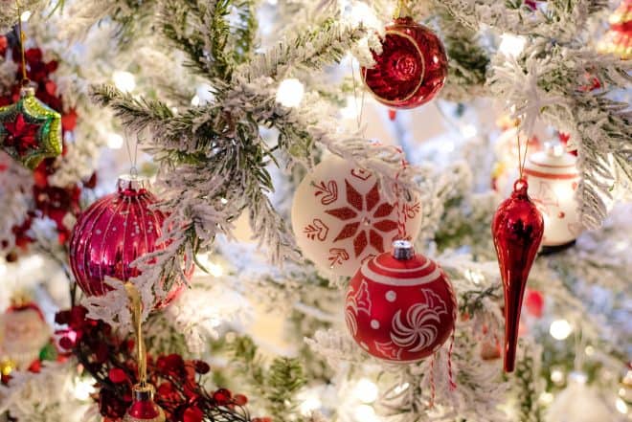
1. Can you measure the red ornament with white dot at (x=400, y=305) to the red ornament at (x=516, y=257), in cm? Round it.
9 centimetres
2. What's the camera's distance to the red glitter snowflake ornament at (x=348, y=217), in cm? Round it.
83 centimetres
3. How far back from the lens is the red ornament with white dot at (x=400, y=305), in cm? Round it.
78 centimetres
